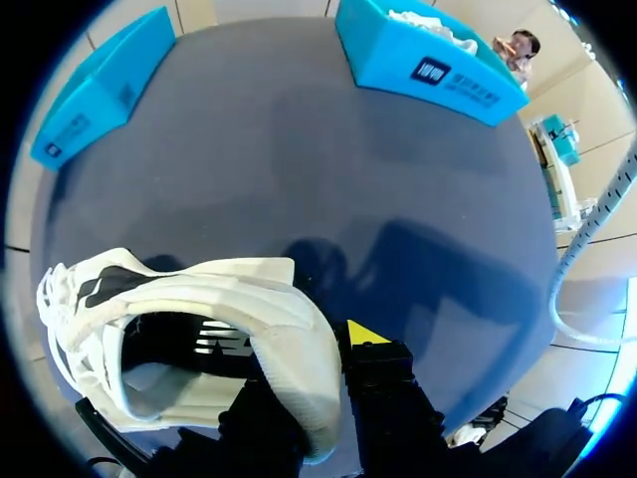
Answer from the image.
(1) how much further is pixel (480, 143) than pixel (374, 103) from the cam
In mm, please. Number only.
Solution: 46
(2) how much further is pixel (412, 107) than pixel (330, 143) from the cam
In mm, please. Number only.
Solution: 39
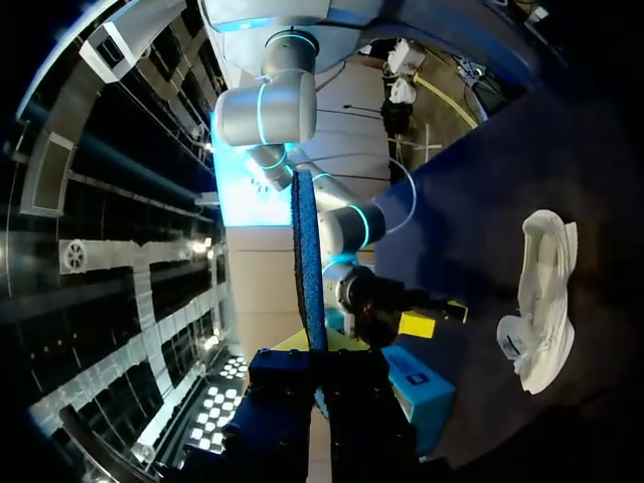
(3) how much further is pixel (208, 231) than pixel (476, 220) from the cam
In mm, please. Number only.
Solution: 5572
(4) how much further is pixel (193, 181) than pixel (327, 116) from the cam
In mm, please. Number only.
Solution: 2990
